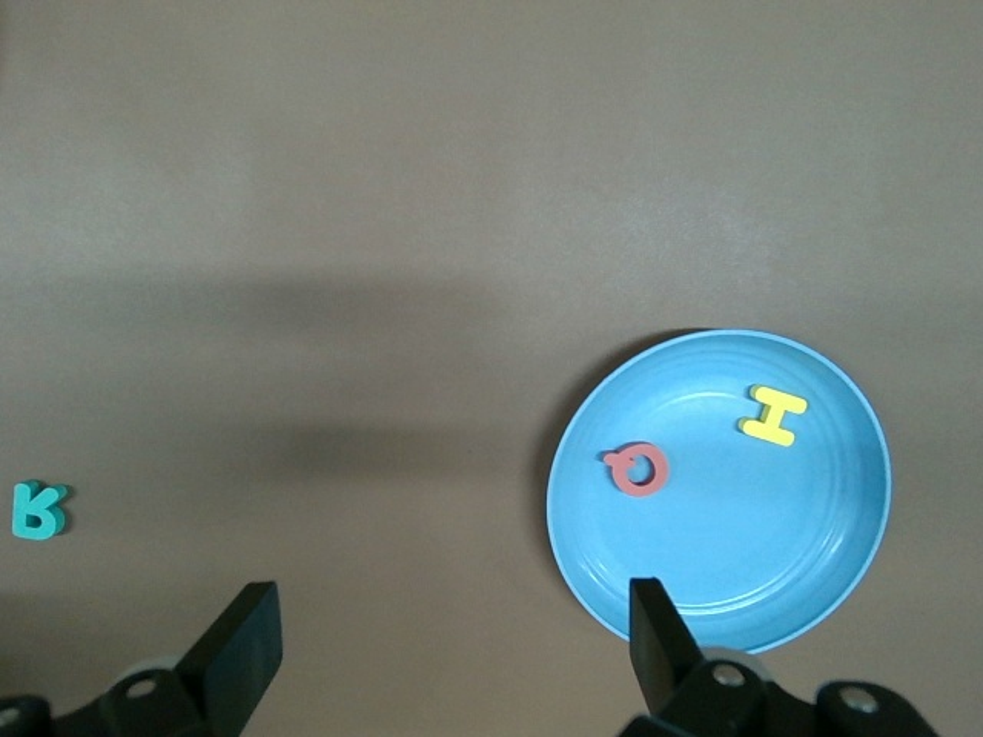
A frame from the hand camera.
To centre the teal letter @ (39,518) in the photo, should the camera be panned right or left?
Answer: left
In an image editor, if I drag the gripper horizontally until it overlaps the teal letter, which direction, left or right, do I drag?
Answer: left
